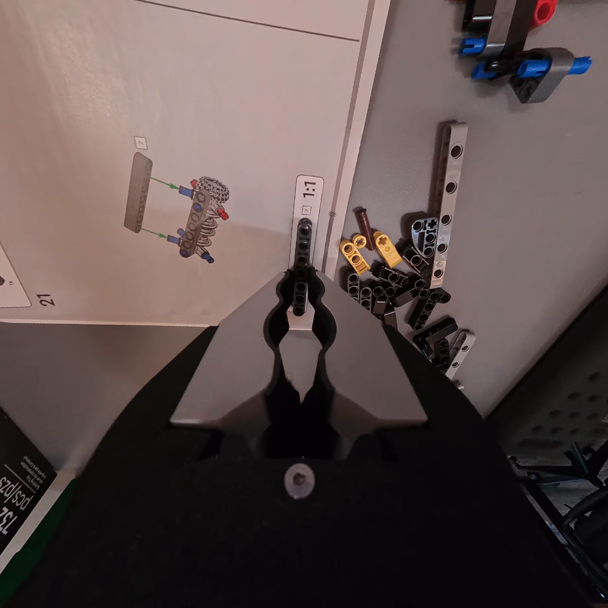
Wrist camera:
farther of point (490, 89) and point (587, 259): Point (587, 259)
the instruction booklet at (184, 108) camera depth: 105 mm
measured depth of the desk at (526, 230): 155 mm
the black beam at (302, 263) distance from viewpoint: 142 mm
3D distance between the instruction booklet at (184, 108) and the desk at (526, 230): 194 mm
the grey beam at (448, 200) distance to camera: 133 mm
camera-to-point (541, 132) distance: 129 mm
